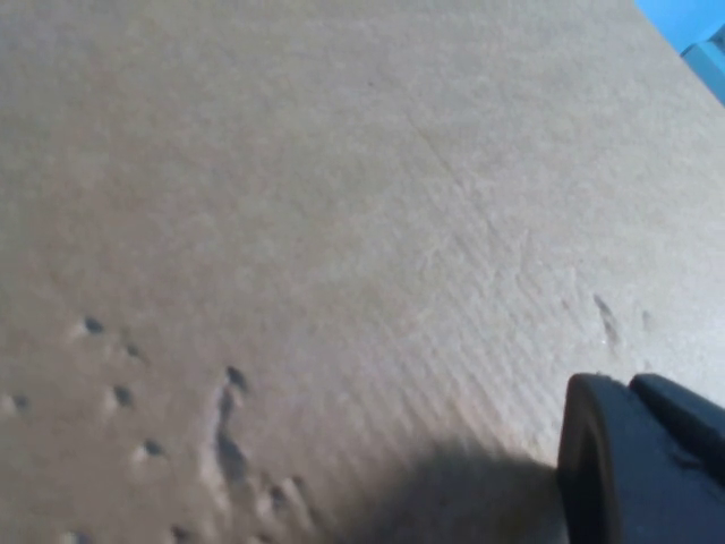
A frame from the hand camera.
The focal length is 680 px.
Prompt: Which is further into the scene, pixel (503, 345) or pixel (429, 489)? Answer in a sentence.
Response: Pixel (503, 345) is more distant.

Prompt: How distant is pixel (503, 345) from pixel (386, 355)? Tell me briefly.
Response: About 0.026 m, straight-line.

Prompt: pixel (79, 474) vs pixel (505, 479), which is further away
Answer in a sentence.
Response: Pixel (505, 479) is deeper.

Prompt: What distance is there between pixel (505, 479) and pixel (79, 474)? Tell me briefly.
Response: approx 0.067 m

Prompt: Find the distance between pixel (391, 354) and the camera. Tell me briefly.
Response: 0.119 m.

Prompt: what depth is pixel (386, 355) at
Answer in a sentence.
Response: The camera is 0.119 m from pixel (386, 355).

